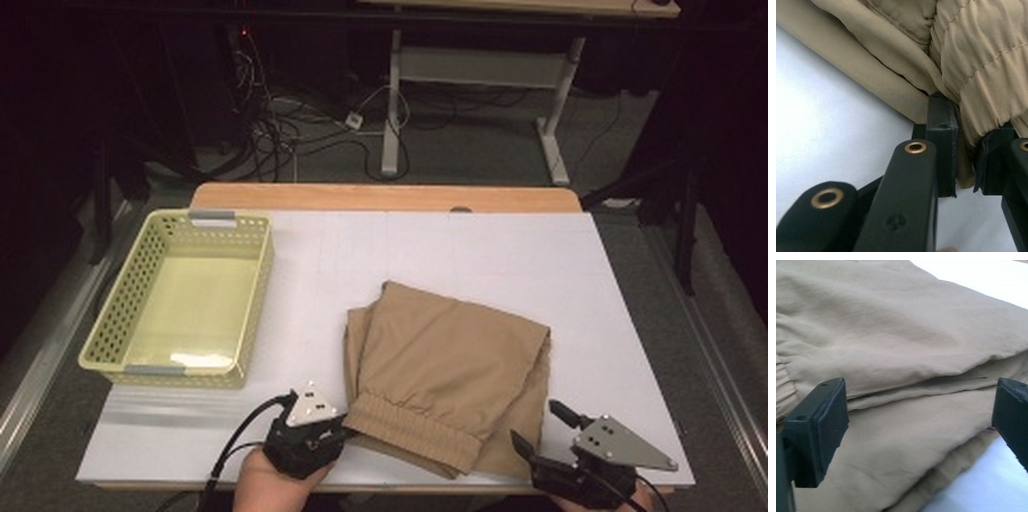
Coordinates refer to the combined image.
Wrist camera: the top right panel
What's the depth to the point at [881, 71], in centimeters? Roughly 12.8 centimeters from the viewpoint.
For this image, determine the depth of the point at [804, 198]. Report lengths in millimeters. It's 65 millimeters away.
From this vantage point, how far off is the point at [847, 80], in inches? It's roughly 5.2 inches from the lens.
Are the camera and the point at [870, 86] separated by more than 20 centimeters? Nope
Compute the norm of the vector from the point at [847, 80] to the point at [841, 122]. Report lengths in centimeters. Around 2.2 centimeters, point to point.
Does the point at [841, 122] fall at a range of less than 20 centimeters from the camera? Yep
